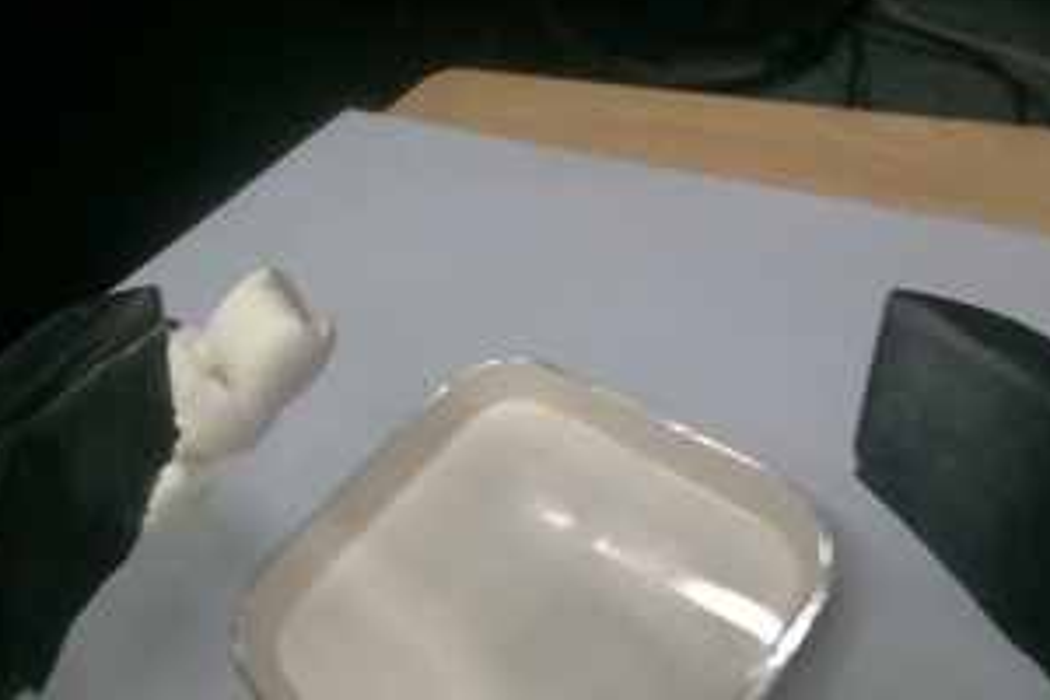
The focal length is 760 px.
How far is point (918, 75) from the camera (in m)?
1.390
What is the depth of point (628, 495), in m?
0.260
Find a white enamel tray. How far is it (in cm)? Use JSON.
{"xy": [554, 554], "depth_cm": 25.3}
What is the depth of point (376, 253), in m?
0.425
